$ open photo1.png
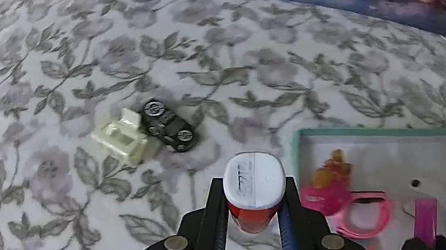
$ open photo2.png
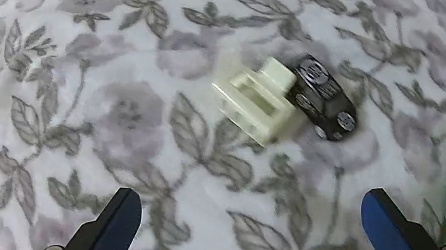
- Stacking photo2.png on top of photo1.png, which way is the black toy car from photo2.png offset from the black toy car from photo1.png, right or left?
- right
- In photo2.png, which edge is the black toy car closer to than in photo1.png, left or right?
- right
